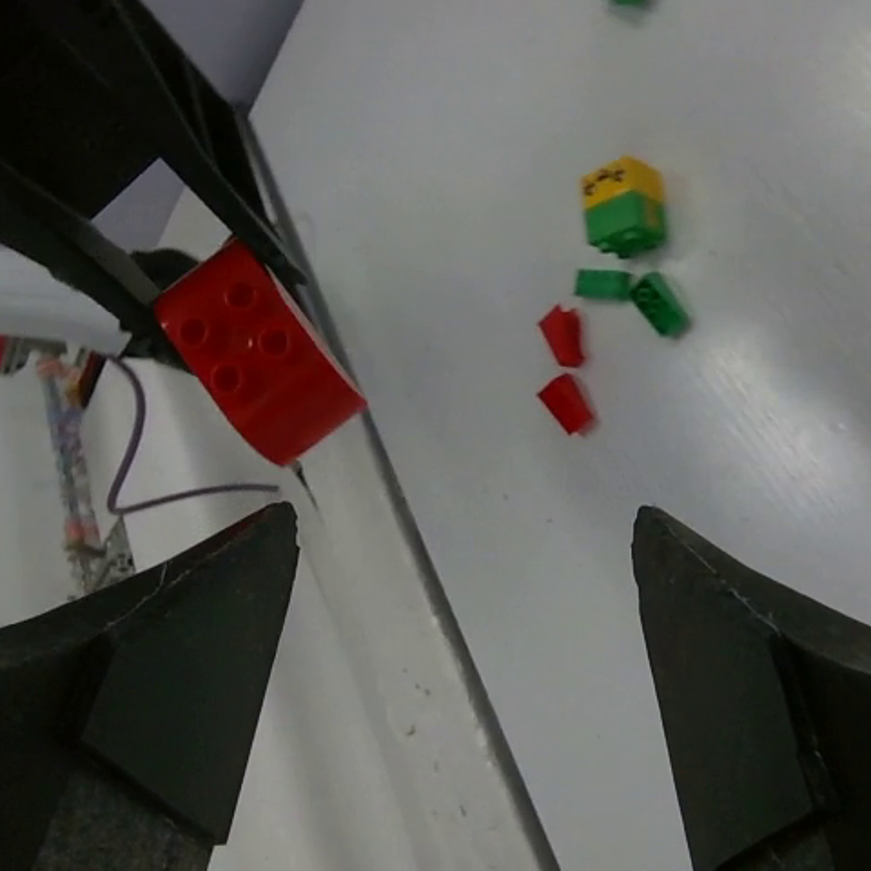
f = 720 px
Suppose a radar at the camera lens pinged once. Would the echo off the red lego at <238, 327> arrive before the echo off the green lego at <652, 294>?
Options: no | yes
yes
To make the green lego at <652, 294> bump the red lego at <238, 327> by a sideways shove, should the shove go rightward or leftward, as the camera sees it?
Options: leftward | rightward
leftward
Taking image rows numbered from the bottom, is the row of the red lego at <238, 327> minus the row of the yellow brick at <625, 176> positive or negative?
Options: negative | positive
negative
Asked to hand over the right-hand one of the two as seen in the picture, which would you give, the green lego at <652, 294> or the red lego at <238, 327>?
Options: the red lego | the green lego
the green lego
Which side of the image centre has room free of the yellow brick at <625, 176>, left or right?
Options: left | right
left
